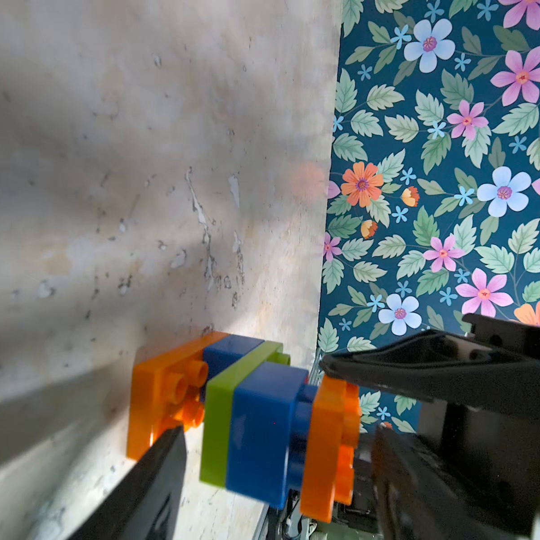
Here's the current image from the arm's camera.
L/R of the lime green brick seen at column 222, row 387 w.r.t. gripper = Left.
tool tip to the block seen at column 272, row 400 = 18 mm.
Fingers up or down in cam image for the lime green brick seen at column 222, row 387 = Up.
